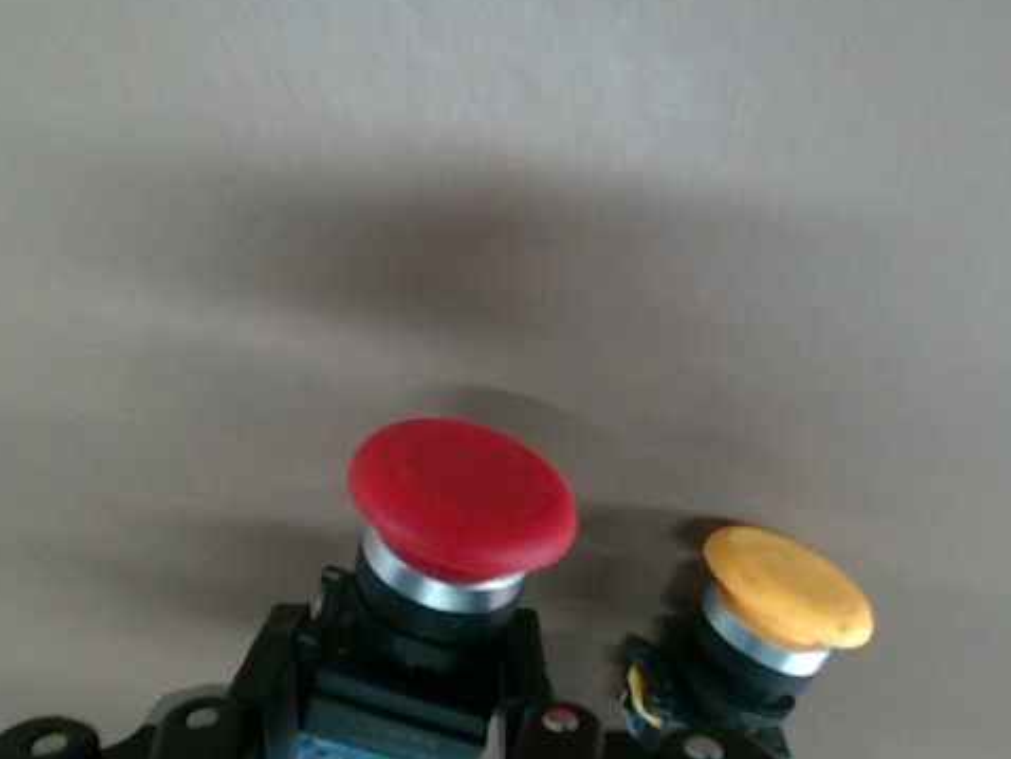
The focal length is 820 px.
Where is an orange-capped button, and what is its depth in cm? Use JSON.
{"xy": [792, 599], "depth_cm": 18.2}
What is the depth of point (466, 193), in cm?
18.6
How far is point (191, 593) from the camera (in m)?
0.215
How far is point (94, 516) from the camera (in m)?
0.210
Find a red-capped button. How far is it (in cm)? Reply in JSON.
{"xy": [468, 506], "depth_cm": 13.6}
